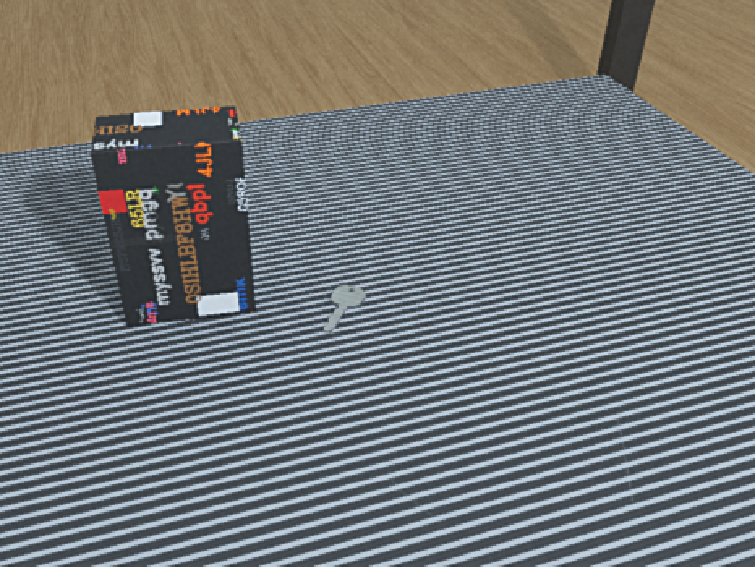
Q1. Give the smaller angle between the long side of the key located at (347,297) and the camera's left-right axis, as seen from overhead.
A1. 70 deg.

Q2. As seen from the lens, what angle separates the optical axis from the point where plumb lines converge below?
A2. 52 deg.

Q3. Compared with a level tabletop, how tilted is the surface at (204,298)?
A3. 90 deg.

